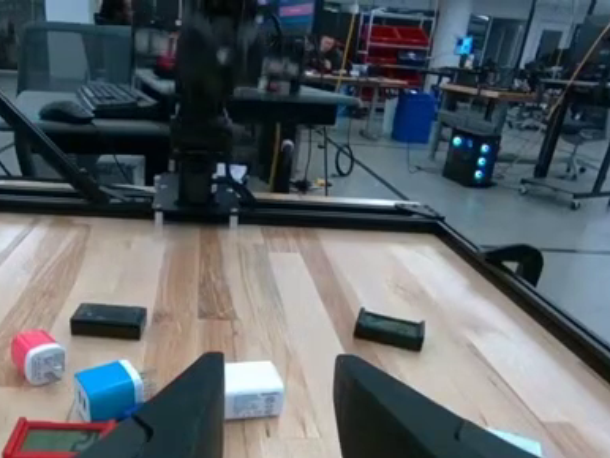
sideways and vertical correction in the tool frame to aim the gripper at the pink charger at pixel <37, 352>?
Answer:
6.1 inches left, 4.8 inches down.
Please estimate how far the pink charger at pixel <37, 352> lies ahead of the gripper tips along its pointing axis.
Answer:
9.4 inches.
